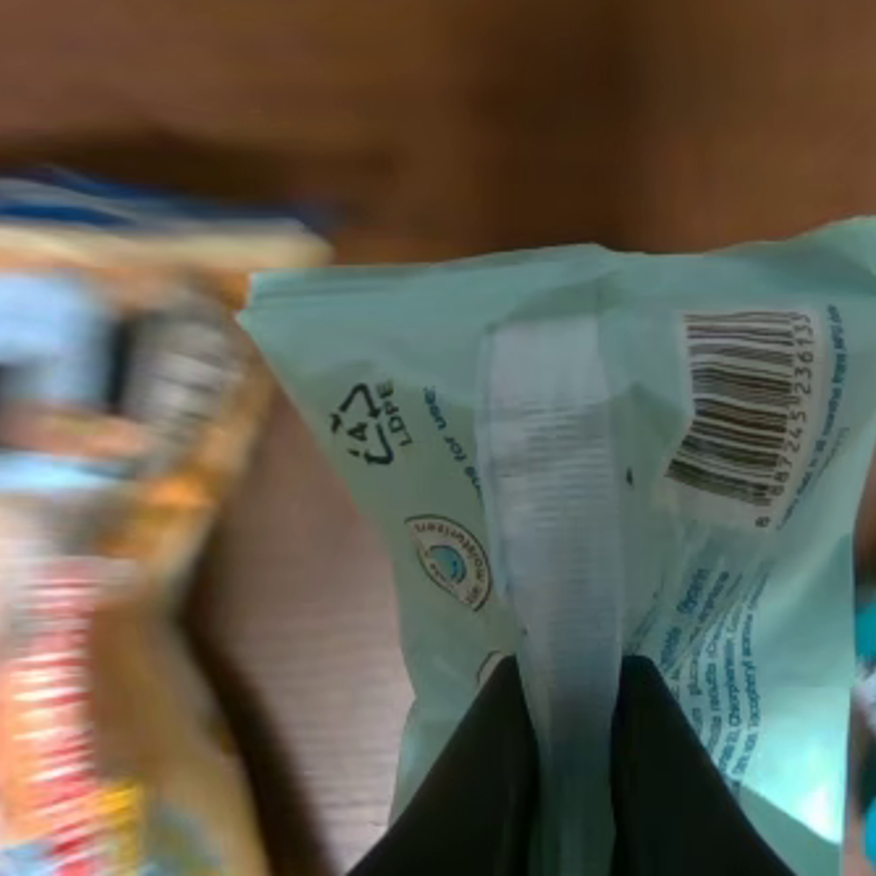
With left and right reversed by mistake, which of the pale green packet at column 594, row 413 or the black barcode would be picked as 'the one on the right'? the pale green packet
From the camera's spot, on which side of the black barcode should I tell someone to look for the pale green packet at column 594, row 413, right or left? left
